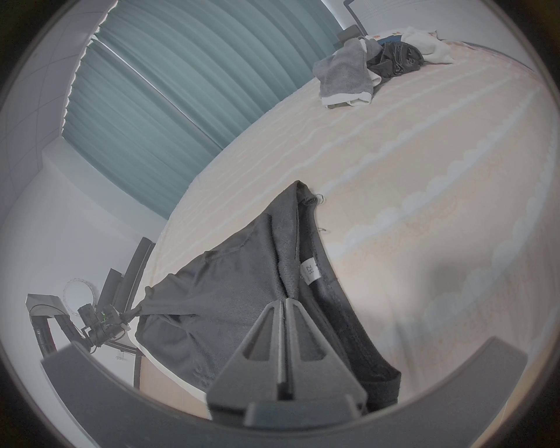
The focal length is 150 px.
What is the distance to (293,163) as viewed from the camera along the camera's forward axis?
24.8 centimetres

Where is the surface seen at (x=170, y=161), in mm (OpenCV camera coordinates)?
(-1348, -769, 1526)

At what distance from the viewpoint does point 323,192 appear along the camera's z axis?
0.168m

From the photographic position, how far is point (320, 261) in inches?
4.76

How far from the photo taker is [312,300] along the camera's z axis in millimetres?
98

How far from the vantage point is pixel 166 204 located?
200.3 centimetres

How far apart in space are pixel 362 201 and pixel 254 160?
34.6 centimetres

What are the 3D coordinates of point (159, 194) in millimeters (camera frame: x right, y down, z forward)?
(-1768, -439, 1835)

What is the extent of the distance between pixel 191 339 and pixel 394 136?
352mm

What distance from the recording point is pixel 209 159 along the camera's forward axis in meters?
1.572

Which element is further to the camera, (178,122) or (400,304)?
(178,122)

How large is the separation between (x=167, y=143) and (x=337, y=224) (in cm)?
203.8

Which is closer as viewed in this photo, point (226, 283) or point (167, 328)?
point (226, 283)

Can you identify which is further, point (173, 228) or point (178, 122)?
point (178, 122)

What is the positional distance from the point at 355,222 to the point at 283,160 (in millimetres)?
208

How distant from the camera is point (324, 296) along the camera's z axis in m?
0.102

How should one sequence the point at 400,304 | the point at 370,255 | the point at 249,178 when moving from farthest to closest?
the point at 249,178 → the point at 370,255 → the point at 400,304

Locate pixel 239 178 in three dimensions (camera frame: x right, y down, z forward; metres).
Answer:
(-0.106, -0.121, 0.386)

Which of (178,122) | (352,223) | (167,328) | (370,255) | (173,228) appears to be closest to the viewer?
(370,255)

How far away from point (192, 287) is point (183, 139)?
1.815 meters

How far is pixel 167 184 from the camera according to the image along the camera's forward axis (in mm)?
1757

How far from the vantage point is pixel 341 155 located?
0.182 metres

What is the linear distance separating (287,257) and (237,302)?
0.064 meters
